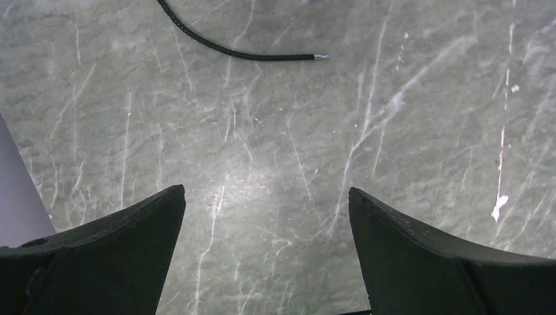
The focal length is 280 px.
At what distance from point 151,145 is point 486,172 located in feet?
1.197

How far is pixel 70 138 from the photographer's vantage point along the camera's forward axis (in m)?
0.288

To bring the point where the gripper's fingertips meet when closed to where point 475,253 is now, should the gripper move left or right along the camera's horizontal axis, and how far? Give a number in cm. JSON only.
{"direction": "right", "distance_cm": 5.4}

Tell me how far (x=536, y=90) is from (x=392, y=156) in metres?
0.157

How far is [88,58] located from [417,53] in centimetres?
31.5

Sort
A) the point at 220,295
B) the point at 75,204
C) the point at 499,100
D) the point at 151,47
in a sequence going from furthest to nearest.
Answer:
the point at 220,295
the point at 75,204
the point at 499,100
the point at 151,47

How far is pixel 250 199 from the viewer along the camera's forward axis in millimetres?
314

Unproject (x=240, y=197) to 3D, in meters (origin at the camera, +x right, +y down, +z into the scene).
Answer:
(-0.040, 0.042, 0.313)

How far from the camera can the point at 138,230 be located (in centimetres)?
10.1

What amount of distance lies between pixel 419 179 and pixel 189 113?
0.257m

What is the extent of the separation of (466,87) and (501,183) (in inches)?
4.79

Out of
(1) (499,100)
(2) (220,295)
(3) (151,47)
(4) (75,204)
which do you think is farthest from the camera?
(2) (220,295)

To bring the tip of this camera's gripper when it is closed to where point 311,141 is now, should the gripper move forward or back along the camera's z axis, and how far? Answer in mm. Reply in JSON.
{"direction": "forward", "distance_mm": 146}

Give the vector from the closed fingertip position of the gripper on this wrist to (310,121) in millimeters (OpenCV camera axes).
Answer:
(40, -56, 140)

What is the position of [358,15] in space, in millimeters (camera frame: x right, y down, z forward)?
(76, -133, 261)

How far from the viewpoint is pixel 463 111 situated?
29.0 cm

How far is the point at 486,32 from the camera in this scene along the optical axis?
268mm

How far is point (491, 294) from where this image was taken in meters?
0.053

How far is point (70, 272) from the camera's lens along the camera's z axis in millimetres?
67

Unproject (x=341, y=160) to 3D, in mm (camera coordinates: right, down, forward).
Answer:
(68, 1, 302)

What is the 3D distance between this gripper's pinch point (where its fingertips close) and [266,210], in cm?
17.3

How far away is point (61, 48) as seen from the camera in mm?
262

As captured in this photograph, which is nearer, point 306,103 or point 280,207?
point 306,103

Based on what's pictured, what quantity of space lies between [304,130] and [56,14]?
0.828ft

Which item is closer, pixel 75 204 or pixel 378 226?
pixel 378 226

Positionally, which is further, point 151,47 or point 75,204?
point 75,204

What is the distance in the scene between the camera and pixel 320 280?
349 millimetres
